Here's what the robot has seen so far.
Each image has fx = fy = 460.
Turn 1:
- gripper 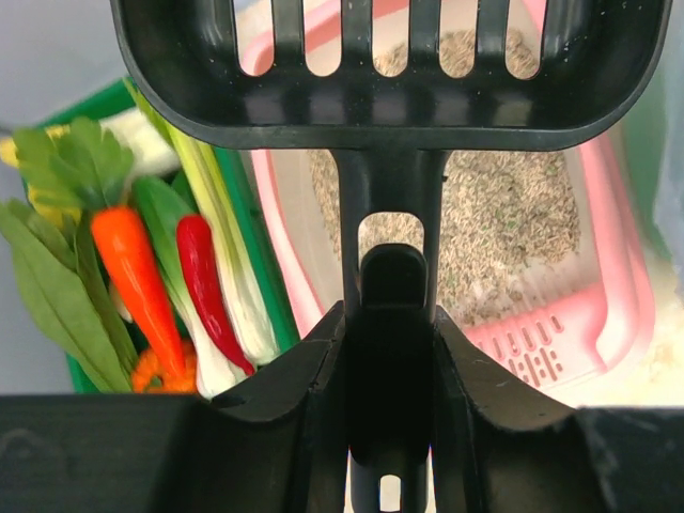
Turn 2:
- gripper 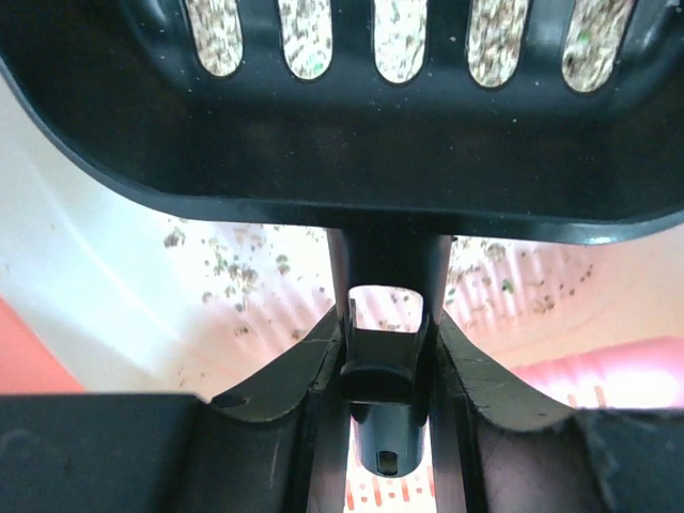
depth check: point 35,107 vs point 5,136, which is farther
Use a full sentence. Given point 35,107 and point 5,136, the farther one from the lens is point 5,136.
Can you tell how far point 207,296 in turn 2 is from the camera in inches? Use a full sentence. The range from the camera to point 207,296 in turn 2 is 10 in.
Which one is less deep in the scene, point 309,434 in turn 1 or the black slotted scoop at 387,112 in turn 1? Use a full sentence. Out of point 309,434 in turn 1 and the black slotted scoop at 387,112 in turn 1, closest to the camera is point 309,434 in turn 1.
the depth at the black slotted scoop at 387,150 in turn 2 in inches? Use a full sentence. The depth at the black slotted scoop at 387,150 in turn 2 is 3 in.
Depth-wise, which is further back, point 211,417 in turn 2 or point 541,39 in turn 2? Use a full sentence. For point 211,417 in turn 2 versus point 541,39 in turn 2, the deeper object is point 541,39 in turn 2.
